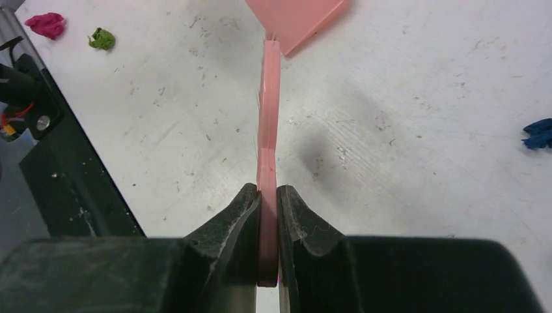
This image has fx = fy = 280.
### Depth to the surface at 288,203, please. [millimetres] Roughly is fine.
110 millimetres.

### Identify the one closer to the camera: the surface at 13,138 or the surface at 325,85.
The surface at 325,85.

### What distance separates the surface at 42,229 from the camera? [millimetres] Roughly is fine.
450 millimetres.

